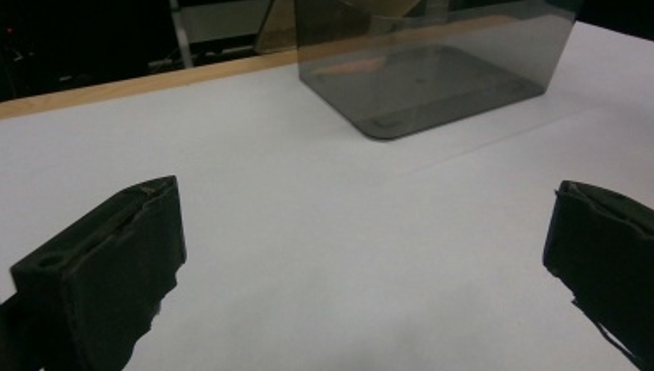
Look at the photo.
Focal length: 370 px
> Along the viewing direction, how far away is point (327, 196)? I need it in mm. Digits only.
253
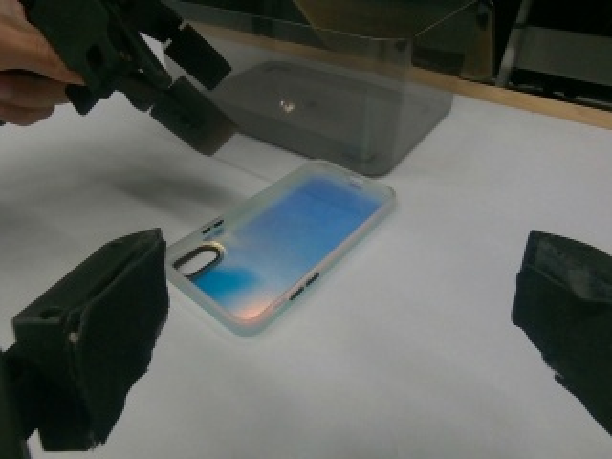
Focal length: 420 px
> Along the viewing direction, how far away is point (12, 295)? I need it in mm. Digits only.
222
